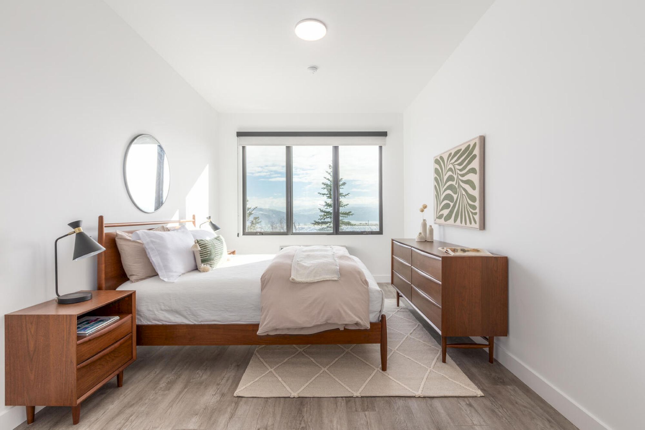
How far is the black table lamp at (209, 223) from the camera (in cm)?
376.4
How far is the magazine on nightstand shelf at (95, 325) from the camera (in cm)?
184.3
